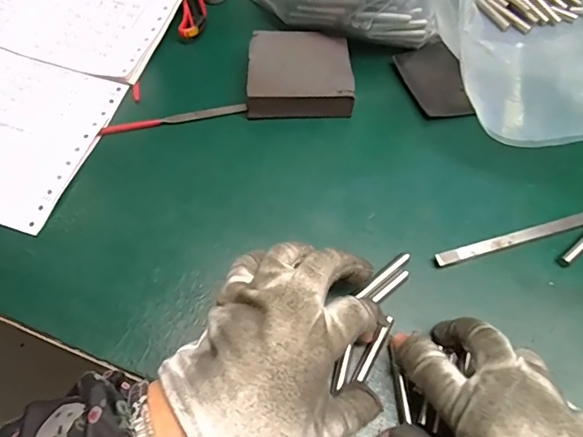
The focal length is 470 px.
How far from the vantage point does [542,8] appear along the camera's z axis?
432mm

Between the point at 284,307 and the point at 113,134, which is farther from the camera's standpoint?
the point at 113,134

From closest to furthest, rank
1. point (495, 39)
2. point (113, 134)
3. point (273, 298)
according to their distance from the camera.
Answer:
point (273, 298) < point (113, 134) < point (495, 39)

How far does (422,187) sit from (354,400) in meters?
0.167

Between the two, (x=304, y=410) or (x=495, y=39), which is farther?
(x=495, y=39)

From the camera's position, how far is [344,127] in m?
0.369

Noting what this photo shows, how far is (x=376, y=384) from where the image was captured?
278 millimetres

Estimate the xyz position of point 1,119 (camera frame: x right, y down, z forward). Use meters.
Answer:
(-0.223, -0.076, 0.361)

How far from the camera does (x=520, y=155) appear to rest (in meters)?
0.359

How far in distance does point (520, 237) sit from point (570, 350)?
0.250ft

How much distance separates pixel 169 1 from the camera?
410 millimetres

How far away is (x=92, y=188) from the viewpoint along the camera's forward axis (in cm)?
33.5

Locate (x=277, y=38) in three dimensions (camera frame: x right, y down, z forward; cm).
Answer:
(-1.2, -14.6, 37.9)

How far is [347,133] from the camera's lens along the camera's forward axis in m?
0.366

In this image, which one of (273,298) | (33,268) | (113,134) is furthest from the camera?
(113,134)

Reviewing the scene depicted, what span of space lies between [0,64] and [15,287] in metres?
0.196

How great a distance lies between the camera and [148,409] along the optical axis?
0.741ft

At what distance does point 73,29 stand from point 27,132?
0.110 metres

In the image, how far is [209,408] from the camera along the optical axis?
220mm

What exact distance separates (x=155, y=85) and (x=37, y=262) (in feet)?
0.533

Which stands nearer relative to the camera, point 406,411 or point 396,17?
point 406,411

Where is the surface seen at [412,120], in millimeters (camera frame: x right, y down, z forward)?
(96, -79, 374)

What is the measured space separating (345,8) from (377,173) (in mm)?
128
